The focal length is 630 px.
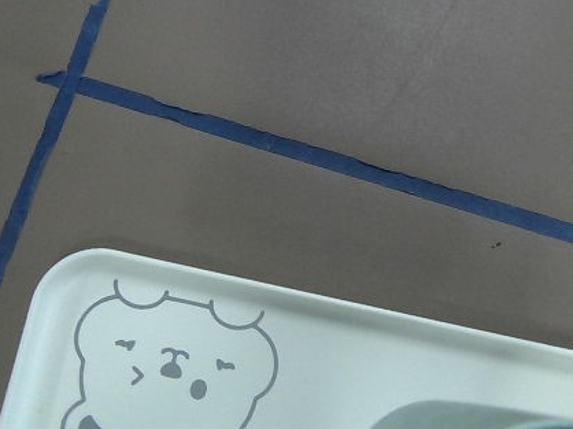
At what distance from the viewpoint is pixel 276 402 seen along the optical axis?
318 millimetres

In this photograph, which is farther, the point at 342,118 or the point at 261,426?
the point at 342,118

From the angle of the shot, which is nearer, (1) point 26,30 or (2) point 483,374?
(2) point 483,374

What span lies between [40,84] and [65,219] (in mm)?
75

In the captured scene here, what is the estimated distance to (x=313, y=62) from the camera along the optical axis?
34.2 centimetres

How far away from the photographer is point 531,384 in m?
0.318

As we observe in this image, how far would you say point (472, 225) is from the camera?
330 mm

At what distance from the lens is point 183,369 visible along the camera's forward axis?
320 mm

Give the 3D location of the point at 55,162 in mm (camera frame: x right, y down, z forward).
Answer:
(-122, -28, 335)

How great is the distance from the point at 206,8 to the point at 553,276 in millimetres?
233

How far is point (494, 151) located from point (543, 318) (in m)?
0.090

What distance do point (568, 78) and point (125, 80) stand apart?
23.9 centimetres

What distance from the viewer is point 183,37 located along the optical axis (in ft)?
1.126

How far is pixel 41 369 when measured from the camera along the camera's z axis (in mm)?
317

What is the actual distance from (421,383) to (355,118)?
0.461ft

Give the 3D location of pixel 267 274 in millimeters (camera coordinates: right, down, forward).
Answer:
(-10, 31, 327)

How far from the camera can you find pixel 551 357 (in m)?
0.317

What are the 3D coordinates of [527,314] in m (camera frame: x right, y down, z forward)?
(0.123, 0.051, 0.324)

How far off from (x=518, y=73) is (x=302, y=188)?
0.437 ft

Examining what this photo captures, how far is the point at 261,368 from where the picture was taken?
32.0 centimetres

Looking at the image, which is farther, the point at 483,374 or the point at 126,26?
the point at 126,26
